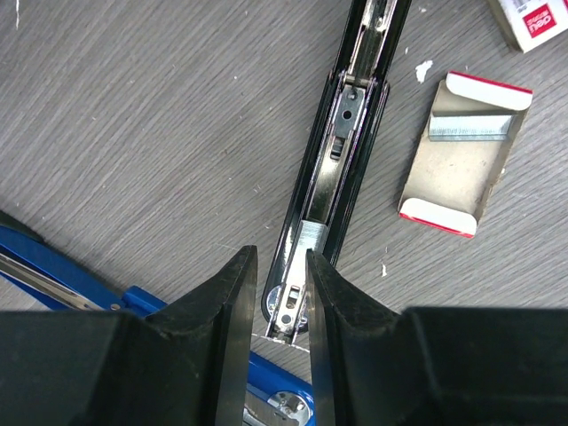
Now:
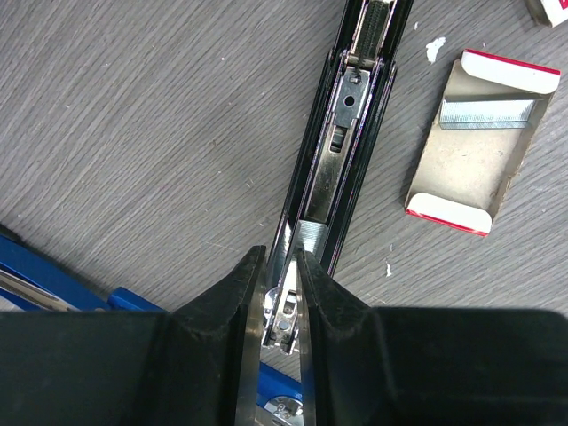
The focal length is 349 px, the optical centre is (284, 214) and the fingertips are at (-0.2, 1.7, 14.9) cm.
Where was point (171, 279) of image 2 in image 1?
[182, 278]
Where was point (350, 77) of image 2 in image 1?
[347, 94]
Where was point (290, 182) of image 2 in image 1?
[294, 188]
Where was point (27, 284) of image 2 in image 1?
[50, 281]
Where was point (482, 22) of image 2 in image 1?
[464, 48]
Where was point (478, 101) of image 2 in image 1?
[462, 116]
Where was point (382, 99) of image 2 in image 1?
[376, 114]
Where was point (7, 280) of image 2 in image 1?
[33, 278]
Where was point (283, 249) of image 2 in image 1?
[286, 249]
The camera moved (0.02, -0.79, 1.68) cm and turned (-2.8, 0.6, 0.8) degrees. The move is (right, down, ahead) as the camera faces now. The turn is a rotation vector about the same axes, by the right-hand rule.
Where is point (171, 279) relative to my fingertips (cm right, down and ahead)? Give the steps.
In image 1: (182, 278)
Lens distortion: small
With the camera's turn undone = (182, 278) rotated by (2.8, -0.6, -0.8) degrees = (180, 262)
Shift in y = 262 − 279 = -17 px
Pixels from centre = 262 − 214 = 48 px
Depth = (focal length × move down − pixels from centre × move ahead) / shift = (349 × (-0.79) − 48 × 1.68) / (-17) = (-275.71 − 80.64) / (-17) = -356.35 / (-17) = 21.0 cm
Right of the camera = (x − centre x) × depth / focal length = (171 − 284) × 21.0 / 349 = -6.8 cm
Down from the camera = (y − centre y) × depth / focal length = (279 − 214) × 21.0 / 349 = 3.9 cm
From the fingertips = (right, down, depth) − fingertips = (-6.8, 3.9, 21.0) − (-0.2, 1.7, 14.9) = (-6.6, 2.2, 6.1) cm
Between the fingers? no
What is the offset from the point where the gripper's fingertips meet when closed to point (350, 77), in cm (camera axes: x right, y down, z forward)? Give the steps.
In image 1: (347, 94)
Lens distortion: small
With the camera's turn undone = (347, 94) rotated by (2.8, -0.6, -0.8) degrees = (343, 74)
Shift in x = 343 − 350 = -7 px, too small to triangulate
Estimated depth ≈ 13.6 cm
Right of the camera = (x − centre x) × depth / focal length = (350 − 284) × 13.6 / 349 = 2.6 cm
Down from the camera = (y − centre y) × depth / focal length = (77 − 214) × 13.6 / 349 = -5.3 cm
From the fingertips = (right, down, depth) − fingertips = (2.6, -5.3, 13.6) − (-0.2, 1.7, 14.9) = (2.8, -7.0, -1.3) cm
Between the fingers? no
